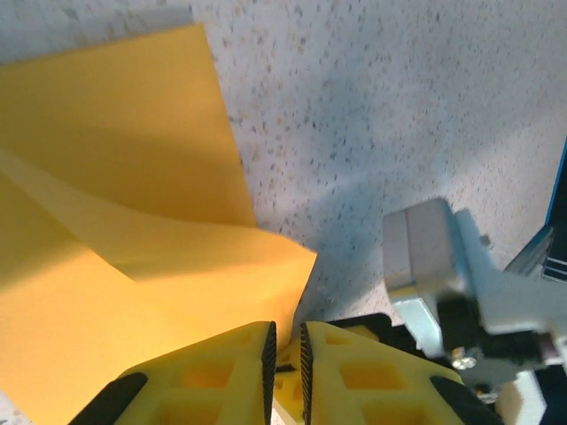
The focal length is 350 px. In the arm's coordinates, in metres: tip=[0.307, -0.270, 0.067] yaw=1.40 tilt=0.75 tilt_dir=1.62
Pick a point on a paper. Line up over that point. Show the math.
Paper: pixel (106, 266)
Spot straight below the gripper: (199, 273)
Gap right in the image ≈ -0.029 m
Gap up in the image ≈ 0.011 m
Image right, in the arm's axes = (cos(yaw), sin(yaw)) = (cos(1.40), sin(1.40)) = (0.170, 0.985)
Image up, in the arm's axes = (-sin(yaw), cos(yaw)) = (-0.985, 0.170)
Move = gap right * image right + gap up * image up = -0.029 * (0.170, 0.985) + 0.011 * (-0.985, 0.170) = (-0.016, -0.027) m
Goal = tip + move = (0.307, -0.270) + (-0.016, -0.027) = (0.291, -0.297) m
Distance to move = sqrt((-0.016)^2 + (-0.027)^2) = 0.031 m
Lined up before moving (within 0.02 m)? 0.031 >= 0.02, so no
